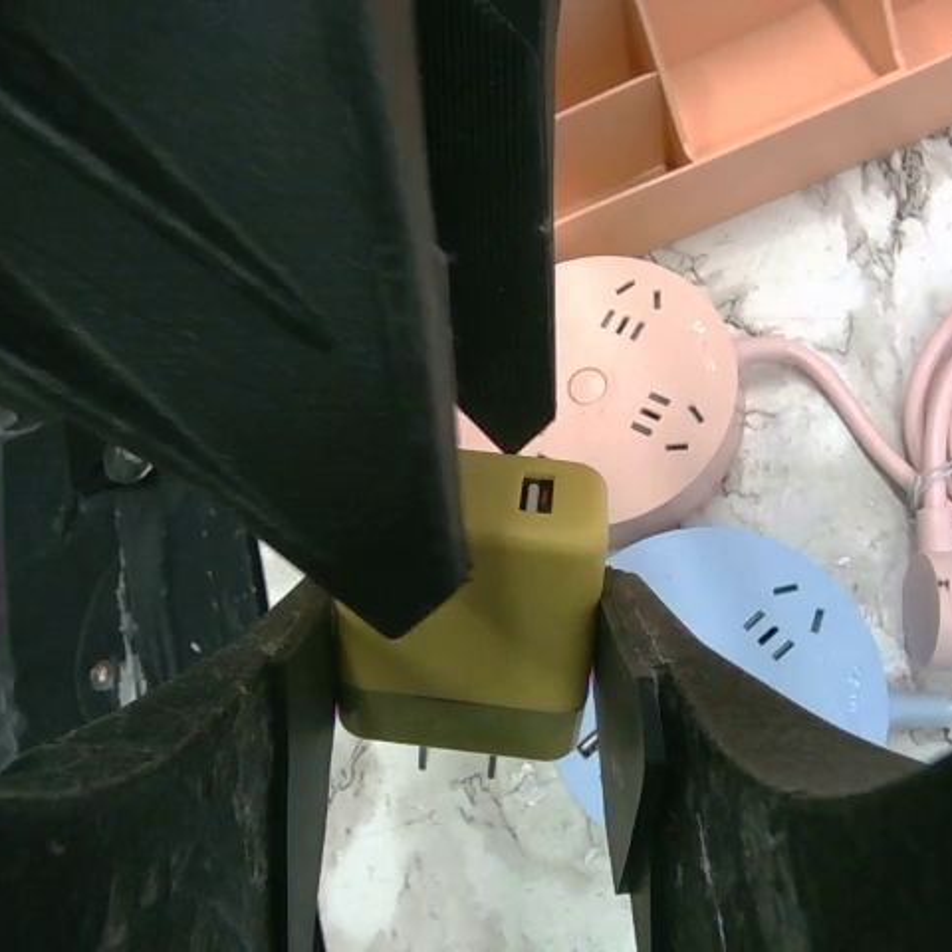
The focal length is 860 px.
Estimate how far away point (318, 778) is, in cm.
11.9
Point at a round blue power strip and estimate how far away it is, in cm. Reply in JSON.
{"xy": [748, 594], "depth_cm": 27.6}
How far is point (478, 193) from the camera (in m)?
0.14
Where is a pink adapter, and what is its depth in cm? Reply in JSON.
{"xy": [649, 361], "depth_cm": 31.1}
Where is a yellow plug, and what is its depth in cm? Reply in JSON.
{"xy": [473, 685], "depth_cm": 13.0}
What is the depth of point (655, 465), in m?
0.30
